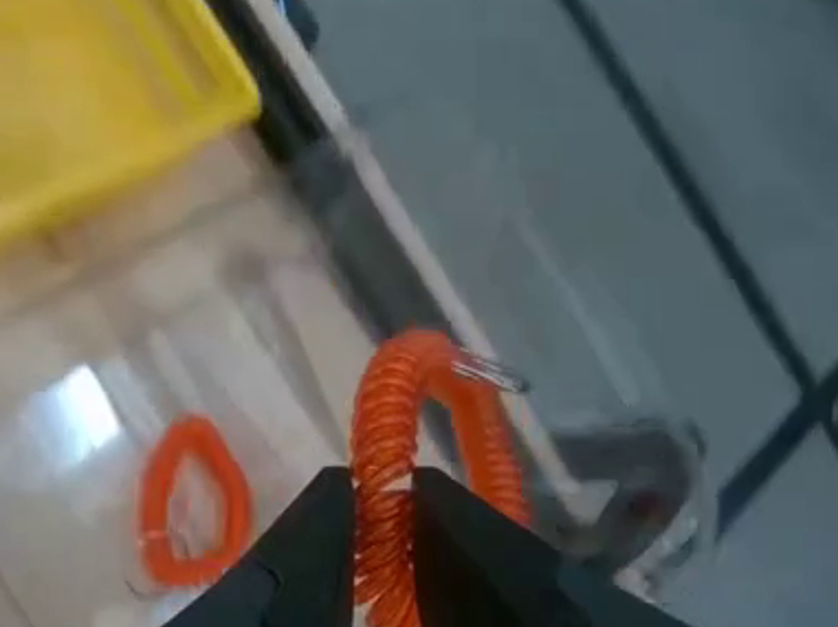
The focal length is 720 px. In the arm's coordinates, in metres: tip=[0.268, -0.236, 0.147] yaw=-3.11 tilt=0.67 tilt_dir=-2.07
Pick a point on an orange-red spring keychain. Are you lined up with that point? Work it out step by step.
Orange-red spring keychain: pixel (421, 366)
Where the gripper would land if lowered straight down: (177, 502)
Offset right in the image ≈ 0.014 m
Offset up in the image ≈ 0.023 m
Image right, in the arm's axes = (cos(yaw), sin(yaw)) = (cos(-3.11), sin(-3.11)) = (-1.000, -0.032)
Image up, in the arm's axes = (-sin(yaw), cos(yaw)) = (0.032, -1.000)
Move = offset right × image right + offset up × image up = 0.014 × (-1.000, -0.032) + 0.023 × (0.032, -1.000) = (-0.013, -0.023) m
New position = tip + move = (0.268, -0.236) + (-0.013, -0.023) = (0.255, -0.259) m
Distance to move = √((-0.013)² + (-0.023)²) = 0.026 m
Lined up (within 0.02 m)? 0.026 ≥ 0.02, so no
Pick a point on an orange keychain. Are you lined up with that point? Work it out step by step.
Orange keychain: pixel (190, 438)
Where the gripper would land if lowered straight down: (177, 502)
Offset right in the image ≈ 0.005 m
Offset up in the image ≈ 0.023 m
Image right, in the arm's axes = (cos(yaw), sin(yaw)) = (cos(-3.11), sin(-3.11)) = (-1.000, -0.032)
Image up, in the arm's axes = (-sin(yaw), cos(yaw)) = (0.032, -1.000)
Move = offset right × image right + offset up × image up = 0.005 × (-1.000, -0.032) + 0.023 × (0.032, -1.000) = (-0.004, -0.023) m
New position = tip + move = (0.268, -0.236) + (-0.004, -0.023) = (0.264, -0.259) m
Distance to move = √((-0.004)² + (-0.023)²) = 0.023 m
Lined up (within 0.02 m)? 0.023 ≥ 0.02, so no
